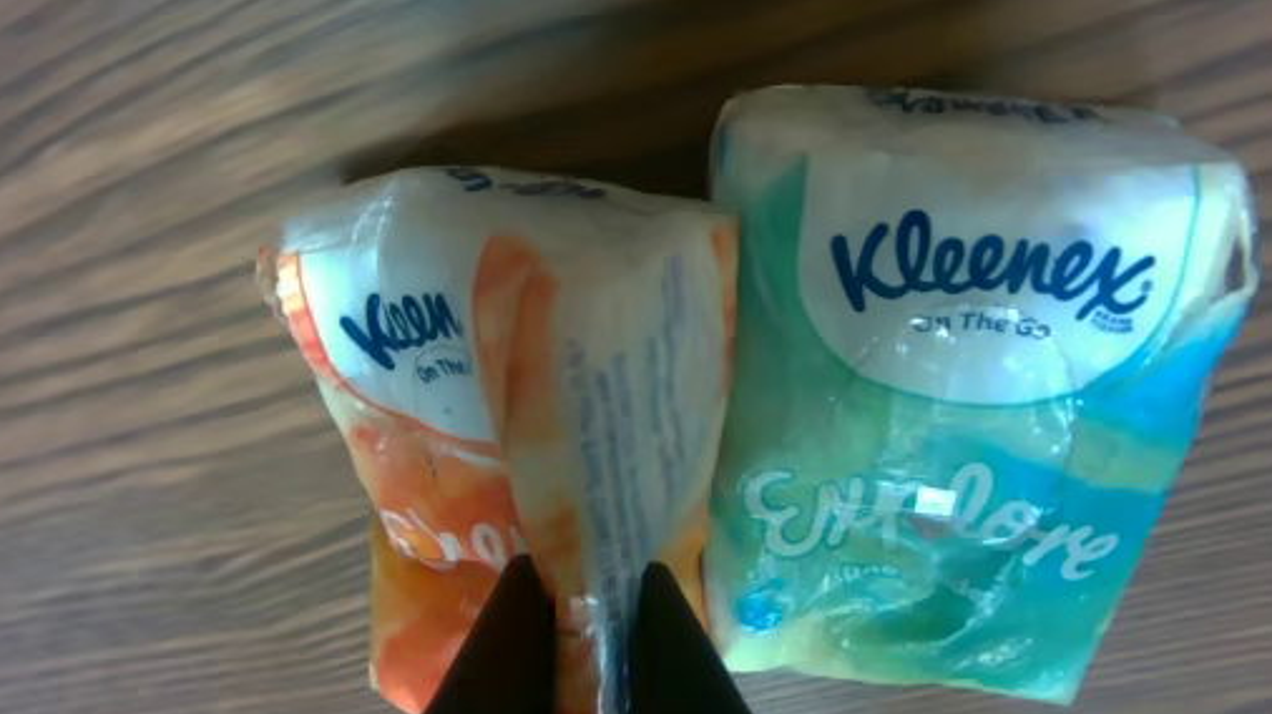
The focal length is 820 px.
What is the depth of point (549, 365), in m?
0.072
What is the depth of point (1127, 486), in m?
0.092
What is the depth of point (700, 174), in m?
0.104
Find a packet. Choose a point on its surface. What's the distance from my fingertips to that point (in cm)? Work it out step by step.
Where the fingertips would meet: pixel (612, 602), depth ≈ 9.5 cm
Packet: pixel (999, 272), depth ≈ 8.1 cm
Forward = object depth − fingertip depth = 8.1 − 9.5 = -1.4 cm
Right of the fingertips ≈ 3.9 cm
Down from the fingertips ≈ -3.8 cm
Straight-line distance = √(forward² + right² + down²) = √((-1.4)² + 3.9² + (-3.8)²) = 5.6 cm
